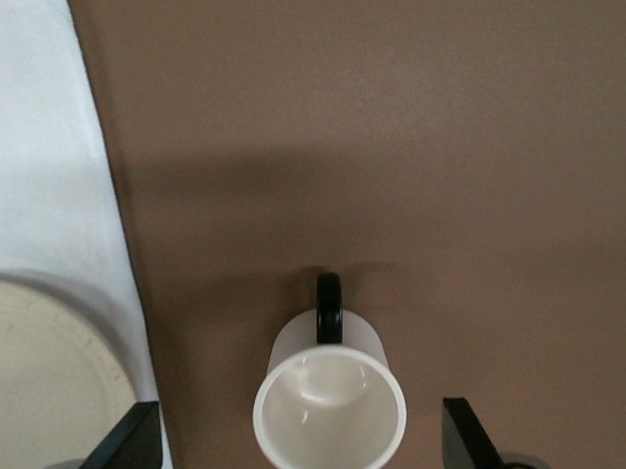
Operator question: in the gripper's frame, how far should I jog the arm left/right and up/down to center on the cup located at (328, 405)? To center the cup located at (328, 405) on the tool axis, the gripper moves 0.009 meters right and 0.099 meters down.
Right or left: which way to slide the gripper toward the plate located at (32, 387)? I'm going with left.
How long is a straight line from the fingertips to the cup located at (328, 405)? Distance is 0.224 meters.
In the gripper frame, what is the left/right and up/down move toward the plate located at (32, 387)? It's 0.218 meters left and 0.080 meters down in the gripper's frame.
